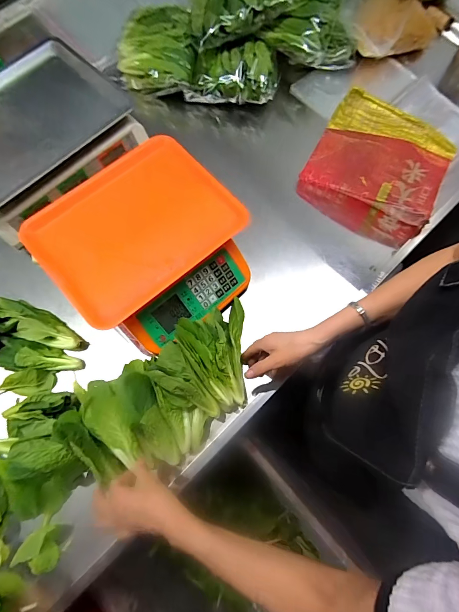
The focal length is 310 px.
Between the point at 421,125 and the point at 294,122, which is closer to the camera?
the point at 421,125

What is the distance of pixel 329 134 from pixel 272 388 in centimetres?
56.7

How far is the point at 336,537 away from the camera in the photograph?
1.918 ft

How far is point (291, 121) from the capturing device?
0.84 meters

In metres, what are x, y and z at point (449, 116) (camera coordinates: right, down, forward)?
(0.507, -0.422, 0.747)

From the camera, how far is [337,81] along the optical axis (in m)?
0.82

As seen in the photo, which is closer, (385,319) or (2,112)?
(385,319)

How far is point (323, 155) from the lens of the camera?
28.16 inches

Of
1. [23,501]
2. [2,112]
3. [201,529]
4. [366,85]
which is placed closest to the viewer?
[201,529]

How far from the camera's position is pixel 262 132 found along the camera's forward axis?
2.694 feet

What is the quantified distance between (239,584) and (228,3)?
0.96 meters

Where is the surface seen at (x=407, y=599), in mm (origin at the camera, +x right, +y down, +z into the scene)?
(129, 213, 193)

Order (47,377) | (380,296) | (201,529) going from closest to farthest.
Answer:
(201,529) → (380,296) → (47,377)

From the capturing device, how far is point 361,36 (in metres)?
0.73

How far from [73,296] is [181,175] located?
0.26 meters

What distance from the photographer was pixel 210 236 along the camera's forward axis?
52.7cm

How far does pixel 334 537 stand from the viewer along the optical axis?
1.935 feet

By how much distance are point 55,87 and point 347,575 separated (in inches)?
35.46

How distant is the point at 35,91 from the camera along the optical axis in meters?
0.66

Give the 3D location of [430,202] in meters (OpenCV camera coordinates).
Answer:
(0.419, -0.204, 0.653)

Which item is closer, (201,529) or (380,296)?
(201,529)

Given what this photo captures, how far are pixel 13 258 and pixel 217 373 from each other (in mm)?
478

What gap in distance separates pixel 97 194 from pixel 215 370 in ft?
1.13
